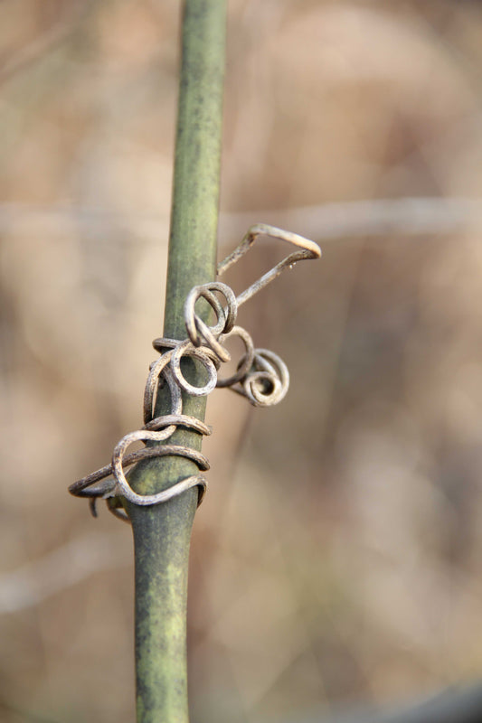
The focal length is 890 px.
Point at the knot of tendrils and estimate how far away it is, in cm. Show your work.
Position in the image: (169, 373)
Endpoints: (112, 511), (294, 235)
Apparent size = √((294 − 112)² + (511 − 235)²) = 331 px
True size ≈ 3.9 cm
Depth = focal length × true size / apparent size = 890 × 3.9 / 331 = 10.5 cm
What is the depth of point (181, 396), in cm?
10.4
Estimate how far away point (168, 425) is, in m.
0.10
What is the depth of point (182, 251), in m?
0.11
